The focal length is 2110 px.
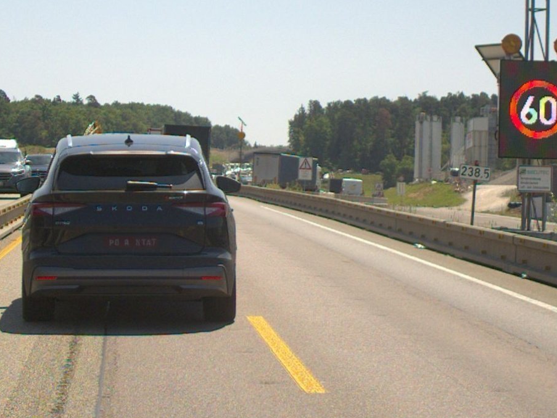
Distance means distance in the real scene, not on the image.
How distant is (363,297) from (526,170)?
15.4m

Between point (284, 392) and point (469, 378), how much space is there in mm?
1524

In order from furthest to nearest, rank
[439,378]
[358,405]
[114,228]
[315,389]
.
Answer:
1. [114,228]
2. [439,378]
3. [315,389]
4. [358,405]

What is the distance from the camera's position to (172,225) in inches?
647

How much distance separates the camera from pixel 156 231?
16521 mm

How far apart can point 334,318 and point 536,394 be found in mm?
5573

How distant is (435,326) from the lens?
18.0 meters

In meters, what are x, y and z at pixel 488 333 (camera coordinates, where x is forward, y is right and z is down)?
(17.23, 1.69, 1.00)

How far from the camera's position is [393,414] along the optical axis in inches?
466

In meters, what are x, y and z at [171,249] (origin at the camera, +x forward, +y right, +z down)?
(16.56, -0.84, 0.32)

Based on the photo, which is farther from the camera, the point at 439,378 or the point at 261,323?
the point at 261,323

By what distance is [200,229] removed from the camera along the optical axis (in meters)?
16.5

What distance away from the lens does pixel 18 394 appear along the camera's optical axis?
12697 millimetres

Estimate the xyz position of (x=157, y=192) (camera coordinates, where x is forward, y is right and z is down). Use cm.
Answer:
(1672, -95, -12)

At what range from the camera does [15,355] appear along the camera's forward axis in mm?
14937

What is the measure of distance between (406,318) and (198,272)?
270 cm

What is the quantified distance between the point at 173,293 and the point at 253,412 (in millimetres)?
4791

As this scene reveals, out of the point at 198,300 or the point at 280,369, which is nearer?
the point at 280,369

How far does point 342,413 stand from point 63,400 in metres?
1.72

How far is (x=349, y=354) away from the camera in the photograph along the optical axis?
49.8 feet

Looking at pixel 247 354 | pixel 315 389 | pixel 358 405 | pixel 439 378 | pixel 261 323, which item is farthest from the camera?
pixel 261 323

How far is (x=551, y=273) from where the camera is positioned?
26.6 m

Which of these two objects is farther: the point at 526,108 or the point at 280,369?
the point at 526,108
